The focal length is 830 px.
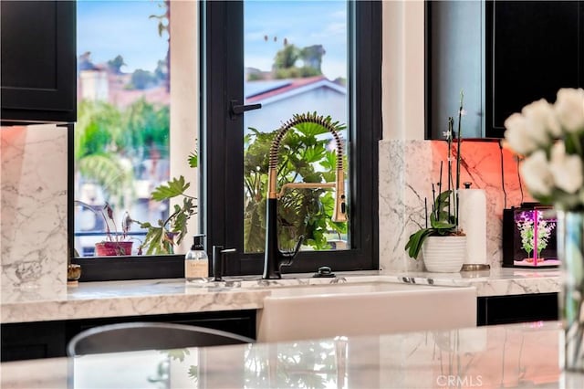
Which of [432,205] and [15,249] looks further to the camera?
[432,205]

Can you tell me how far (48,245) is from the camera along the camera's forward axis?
2838 millimetres

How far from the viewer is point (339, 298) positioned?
2.77m

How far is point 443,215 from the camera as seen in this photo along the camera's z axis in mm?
3482

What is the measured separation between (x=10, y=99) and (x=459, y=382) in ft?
5.78

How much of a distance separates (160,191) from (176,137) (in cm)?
31

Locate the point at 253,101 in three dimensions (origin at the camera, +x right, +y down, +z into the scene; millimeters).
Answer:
(-164, -392, 3498)

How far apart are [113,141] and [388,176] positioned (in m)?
1.21

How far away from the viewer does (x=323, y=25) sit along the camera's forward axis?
145 inches

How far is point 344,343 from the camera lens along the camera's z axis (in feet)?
5.52

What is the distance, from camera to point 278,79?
3.60 m

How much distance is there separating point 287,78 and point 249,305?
50.6 inches

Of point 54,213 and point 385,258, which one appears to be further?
point 385,258

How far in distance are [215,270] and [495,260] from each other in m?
1.34

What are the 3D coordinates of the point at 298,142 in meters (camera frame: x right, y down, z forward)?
(0.03, -0.22, 3.55)

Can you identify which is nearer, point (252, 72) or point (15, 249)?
point (15, 249)

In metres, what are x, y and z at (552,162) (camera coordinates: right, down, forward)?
(0.28, -0.03, 0.89)

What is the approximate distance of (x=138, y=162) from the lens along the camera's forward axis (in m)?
3.68

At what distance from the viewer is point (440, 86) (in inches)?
142

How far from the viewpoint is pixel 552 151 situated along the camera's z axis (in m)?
0.91

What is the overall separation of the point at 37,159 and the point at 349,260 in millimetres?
1385
